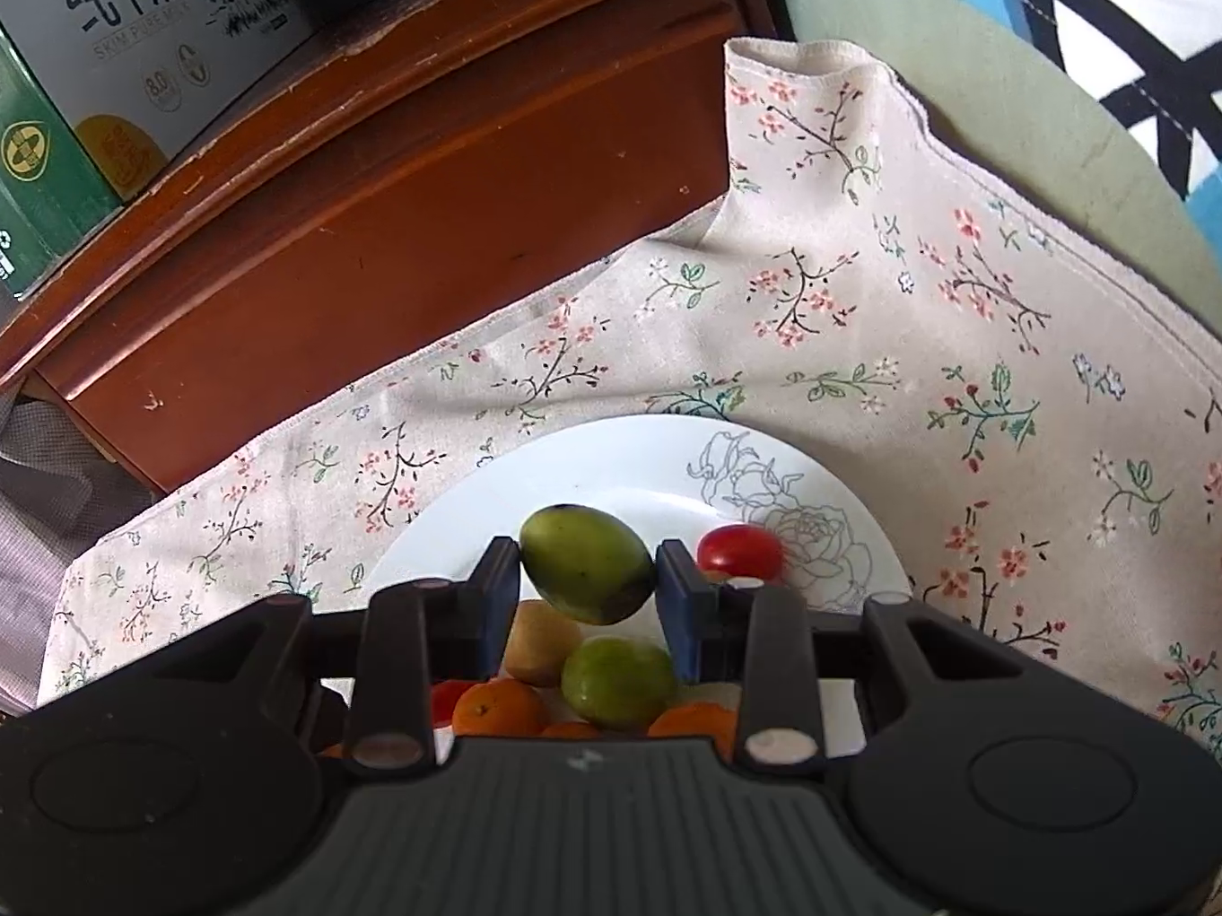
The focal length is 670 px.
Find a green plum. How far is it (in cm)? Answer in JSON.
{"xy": [589, 563], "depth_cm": 13.3}
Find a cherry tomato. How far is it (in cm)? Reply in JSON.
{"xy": [738, 550], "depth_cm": 19.2}
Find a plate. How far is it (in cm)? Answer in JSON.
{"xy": [638, 458], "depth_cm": 24.6}
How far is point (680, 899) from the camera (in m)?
0.04
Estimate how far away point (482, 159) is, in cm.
28.4
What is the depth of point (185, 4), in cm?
30.3
